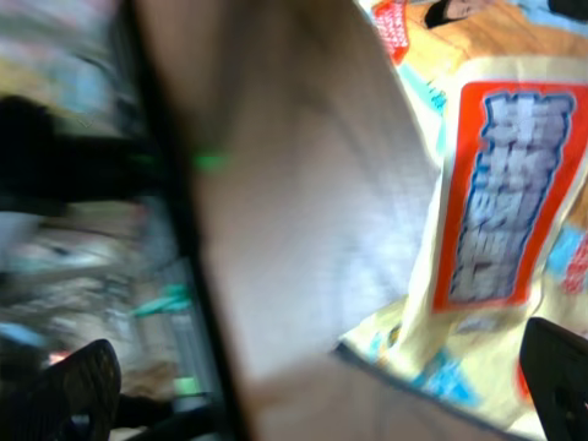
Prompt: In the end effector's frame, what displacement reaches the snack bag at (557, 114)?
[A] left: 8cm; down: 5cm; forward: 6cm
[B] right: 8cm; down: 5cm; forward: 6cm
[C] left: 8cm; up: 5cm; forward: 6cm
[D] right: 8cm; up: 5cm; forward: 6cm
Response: D

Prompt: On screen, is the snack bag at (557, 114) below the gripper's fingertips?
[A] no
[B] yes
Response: A

